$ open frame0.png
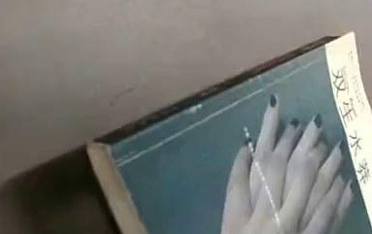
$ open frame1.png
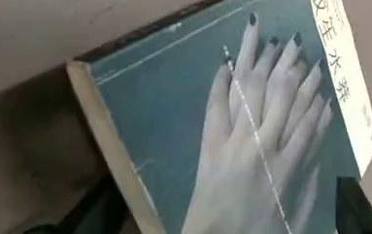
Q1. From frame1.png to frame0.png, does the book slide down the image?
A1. yes

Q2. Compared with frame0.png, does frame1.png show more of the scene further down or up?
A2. down

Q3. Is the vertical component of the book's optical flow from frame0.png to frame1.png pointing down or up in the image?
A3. up

